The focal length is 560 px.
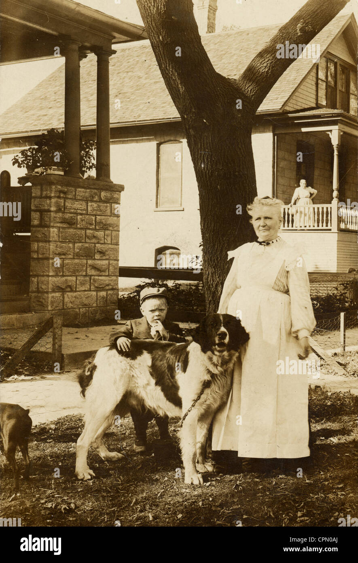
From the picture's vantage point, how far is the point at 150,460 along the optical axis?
13.9ft

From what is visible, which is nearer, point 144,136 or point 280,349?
point 280,349

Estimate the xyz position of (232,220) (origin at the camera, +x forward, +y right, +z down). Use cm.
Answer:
(449, 43, -49)

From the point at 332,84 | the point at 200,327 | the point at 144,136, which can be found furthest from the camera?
the point at 332,84

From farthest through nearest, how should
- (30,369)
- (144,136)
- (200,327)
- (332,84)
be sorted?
(332,84), (144,136), (30,369), (200,327)

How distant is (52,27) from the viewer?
5.94 meters

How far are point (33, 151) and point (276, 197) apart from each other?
2972 millimetres

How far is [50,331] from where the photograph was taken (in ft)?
18.4

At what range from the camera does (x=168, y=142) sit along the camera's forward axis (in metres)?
6.71

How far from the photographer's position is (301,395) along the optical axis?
406 cm

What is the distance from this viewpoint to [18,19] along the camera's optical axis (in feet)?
18.1

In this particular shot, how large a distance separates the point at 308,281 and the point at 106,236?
8.74ft

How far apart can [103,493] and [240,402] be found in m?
1.20

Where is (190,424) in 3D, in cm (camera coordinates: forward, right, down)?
(397, 8, 102)

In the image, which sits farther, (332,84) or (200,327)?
(332,84)

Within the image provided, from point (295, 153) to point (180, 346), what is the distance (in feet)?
18.6

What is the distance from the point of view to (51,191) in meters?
5.94

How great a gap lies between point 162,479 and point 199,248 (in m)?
2.52

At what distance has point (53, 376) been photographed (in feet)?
16.6

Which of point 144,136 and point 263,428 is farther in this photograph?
point 144,136

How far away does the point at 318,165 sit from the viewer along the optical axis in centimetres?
879

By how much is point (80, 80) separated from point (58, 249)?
7.23 ft

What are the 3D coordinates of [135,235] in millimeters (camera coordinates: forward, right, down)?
(6070, -476, -505)
